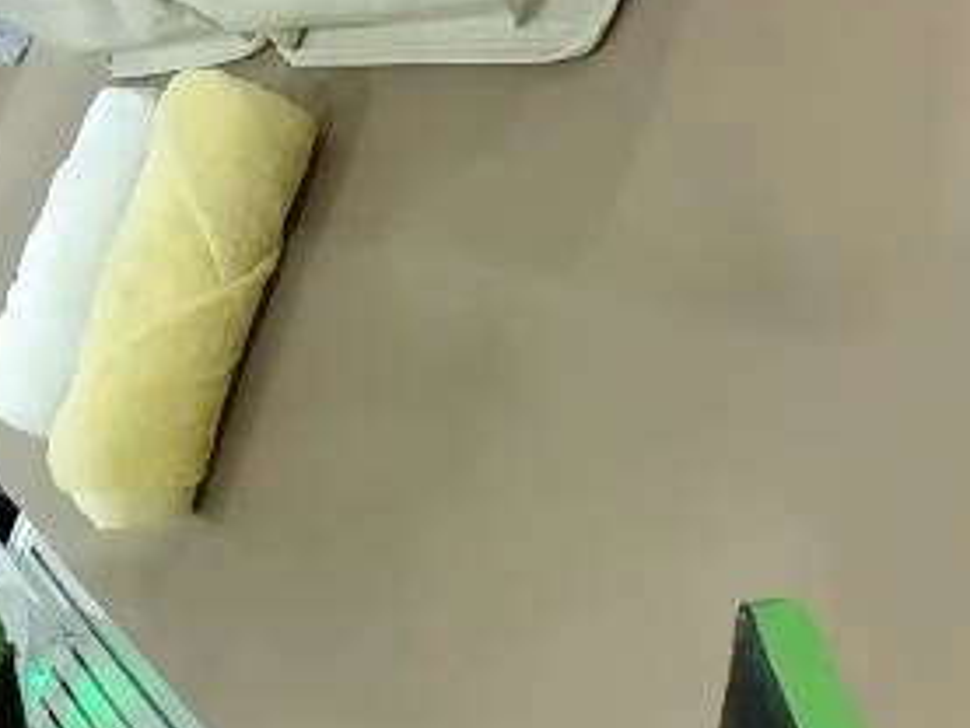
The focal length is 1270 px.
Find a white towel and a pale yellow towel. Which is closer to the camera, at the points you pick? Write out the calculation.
White towel: pixel (64, 257), depth ≈ 69.9 cm
Pale yellow towel: pixel (173, 295), depth ≈ 58.9 cm
Comparison: 58.9 < 69.9
Closer: pale yellow towel
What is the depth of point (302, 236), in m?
0.616
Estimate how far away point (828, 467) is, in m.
0.335
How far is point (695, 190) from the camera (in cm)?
41.3
